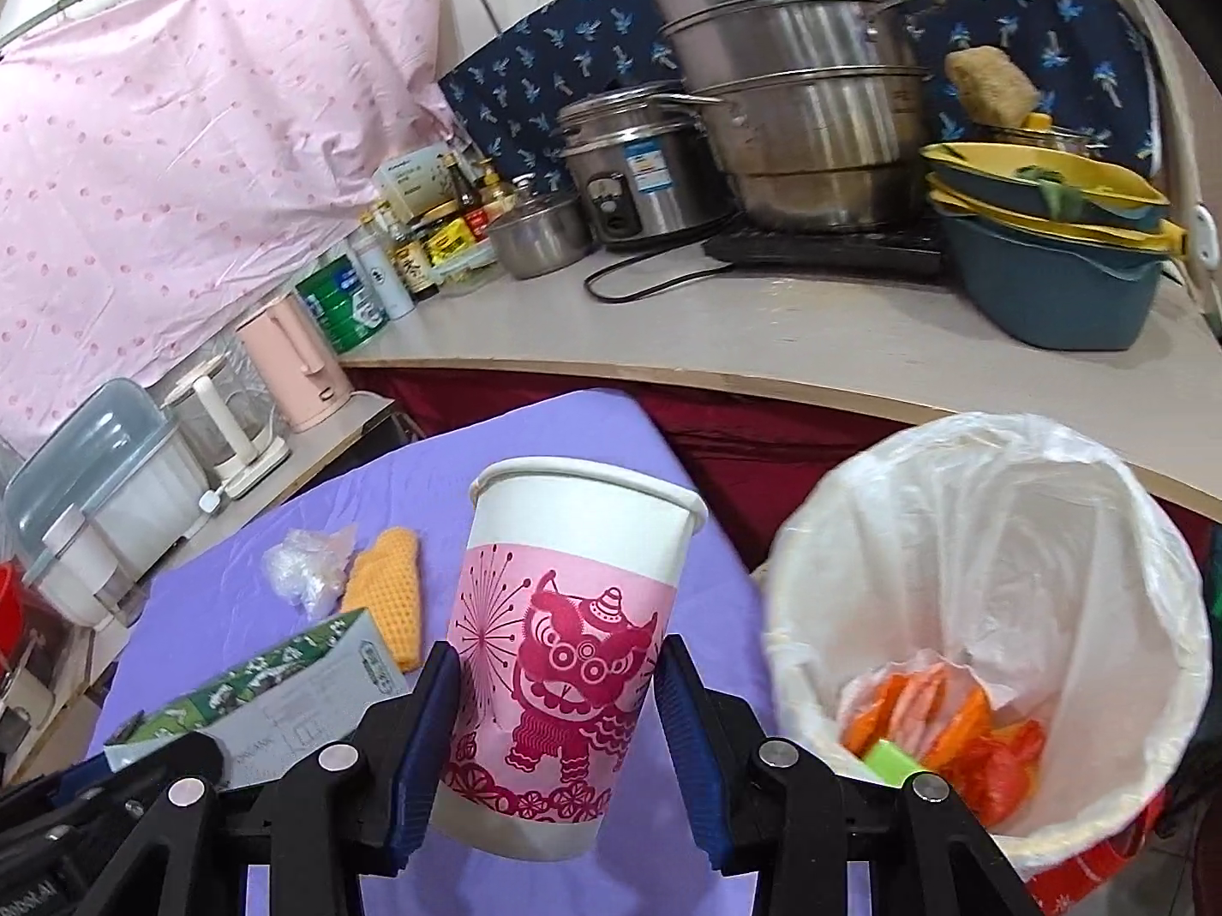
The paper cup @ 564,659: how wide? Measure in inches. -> 1.8
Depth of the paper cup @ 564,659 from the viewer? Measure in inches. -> 3.8
